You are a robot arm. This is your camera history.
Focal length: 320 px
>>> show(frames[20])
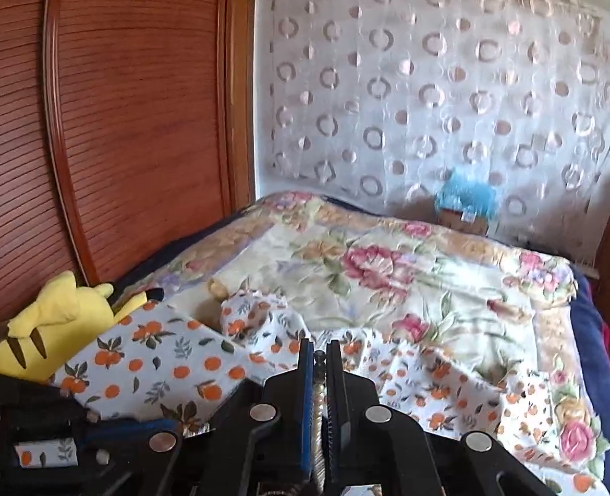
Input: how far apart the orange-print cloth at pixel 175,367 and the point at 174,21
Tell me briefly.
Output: approx 107.6 cm
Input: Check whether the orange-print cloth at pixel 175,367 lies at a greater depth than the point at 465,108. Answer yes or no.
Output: no
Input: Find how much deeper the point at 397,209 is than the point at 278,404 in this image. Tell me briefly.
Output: Around 196.3 cm, I think.
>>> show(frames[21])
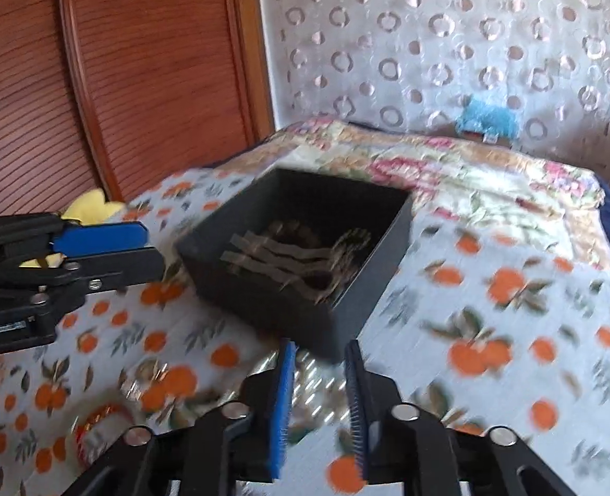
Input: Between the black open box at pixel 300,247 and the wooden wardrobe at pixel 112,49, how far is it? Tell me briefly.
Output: Around 94.2 cm, point to point.
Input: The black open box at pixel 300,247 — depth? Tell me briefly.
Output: The black open box at pixel 300,247 sits about 24.7 cm away.
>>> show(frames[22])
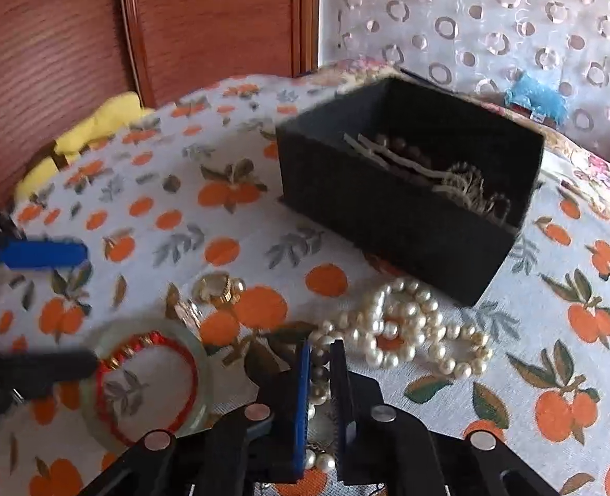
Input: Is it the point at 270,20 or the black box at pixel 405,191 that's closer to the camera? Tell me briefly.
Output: The black box at pixel 405,191.
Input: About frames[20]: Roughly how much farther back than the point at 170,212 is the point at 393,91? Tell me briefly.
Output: The point at 393,91 is farther by 61.5 cm.
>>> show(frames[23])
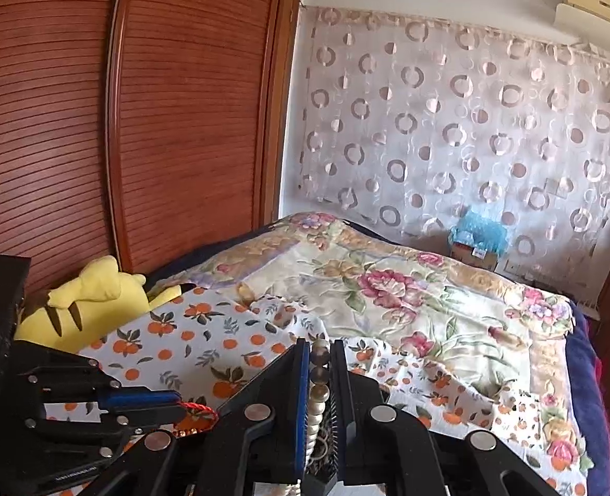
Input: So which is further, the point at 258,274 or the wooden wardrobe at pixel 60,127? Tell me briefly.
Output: It would be the point at 258,274.
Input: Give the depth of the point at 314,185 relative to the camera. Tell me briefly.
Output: Roughly 238.2 cm from the viewpoint.
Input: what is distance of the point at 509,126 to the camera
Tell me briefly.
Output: I'd say 155.5 cm.
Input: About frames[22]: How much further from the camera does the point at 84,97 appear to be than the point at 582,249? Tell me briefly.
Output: I'd say 46.2 cm.
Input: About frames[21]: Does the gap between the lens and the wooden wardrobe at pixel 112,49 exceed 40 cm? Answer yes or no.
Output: yes
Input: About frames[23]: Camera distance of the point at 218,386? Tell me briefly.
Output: The point at 218,386 sits about 36.5 cm away.
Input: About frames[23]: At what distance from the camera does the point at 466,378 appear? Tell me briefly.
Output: Close to 73.9 cm.
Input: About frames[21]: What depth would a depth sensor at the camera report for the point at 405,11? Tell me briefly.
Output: 146.9 cm, roughly.
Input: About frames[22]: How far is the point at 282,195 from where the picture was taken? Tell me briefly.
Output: Close to 21.1 cm.
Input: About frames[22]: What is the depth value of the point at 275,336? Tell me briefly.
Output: That's 14.3 cm.
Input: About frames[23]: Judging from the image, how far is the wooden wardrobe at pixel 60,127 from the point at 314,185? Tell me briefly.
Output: Best guess: 189.4 cm.
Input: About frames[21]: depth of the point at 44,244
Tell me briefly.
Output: Its depth is about 14.0 cm.
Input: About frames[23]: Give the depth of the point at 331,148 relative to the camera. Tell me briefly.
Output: I'd estimate 221.8 cm.
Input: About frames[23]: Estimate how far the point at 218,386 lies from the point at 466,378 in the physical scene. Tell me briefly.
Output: About 68.5 cm, straight-line.
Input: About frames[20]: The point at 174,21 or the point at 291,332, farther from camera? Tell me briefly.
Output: the point at 174,21
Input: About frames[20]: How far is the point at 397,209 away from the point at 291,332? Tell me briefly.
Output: It comes to 156.2 cm.
